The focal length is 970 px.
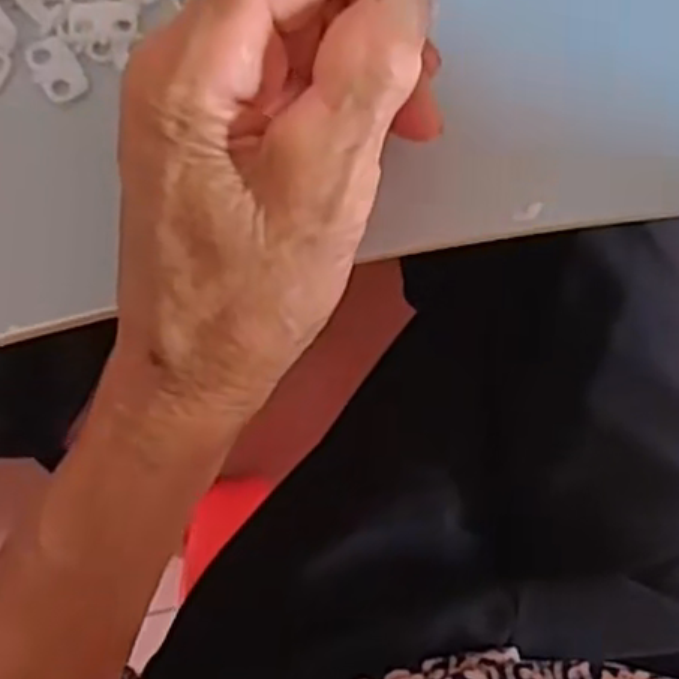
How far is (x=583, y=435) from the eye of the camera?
0.426 meters

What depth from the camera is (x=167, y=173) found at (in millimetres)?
210

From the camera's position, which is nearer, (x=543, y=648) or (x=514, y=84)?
(x=514, y=84)

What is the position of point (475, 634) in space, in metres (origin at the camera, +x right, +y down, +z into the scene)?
(0.054, 0.116, 0.385)

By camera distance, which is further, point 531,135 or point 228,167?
point 531,135

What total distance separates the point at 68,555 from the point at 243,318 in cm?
7.8

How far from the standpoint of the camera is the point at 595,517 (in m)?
0.423

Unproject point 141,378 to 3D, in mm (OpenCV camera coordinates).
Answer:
(-45, 9, 228)

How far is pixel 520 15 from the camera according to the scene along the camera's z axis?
0.272 meters

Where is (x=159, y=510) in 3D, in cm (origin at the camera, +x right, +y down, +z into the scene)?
(-4.3, 4.1, 24.2)

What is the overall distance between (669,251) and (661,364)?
0.189 feet

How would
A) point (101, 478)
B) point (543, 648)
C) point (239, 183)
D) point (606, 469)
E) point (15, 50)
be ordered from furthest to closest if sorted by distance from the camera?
point (606, 469) → point (543, 648) → point (15, 50) → point (101, 478) → point (239, 183)

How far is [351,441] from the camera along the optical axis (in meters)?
0.495

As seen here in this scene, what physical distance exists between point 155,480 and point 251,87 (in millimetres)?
94

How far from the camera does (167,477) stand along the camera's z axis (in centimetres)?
23.7

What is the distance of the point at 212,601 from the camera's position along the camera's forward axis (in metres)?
0.454

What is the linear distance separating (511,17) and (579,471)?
22.3 centimetres

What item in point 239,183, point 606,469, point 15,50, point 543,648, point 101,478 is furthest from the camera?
point 606,469

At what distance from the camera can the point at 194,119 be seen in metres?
0.208

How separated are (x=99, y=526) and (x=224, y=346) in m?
0.057

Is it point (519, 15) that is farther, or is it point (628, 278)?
point (628, 278)

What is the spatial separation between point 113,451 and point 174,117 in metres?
0.081

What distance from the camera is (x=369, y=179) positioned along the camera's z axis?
21.4 cm
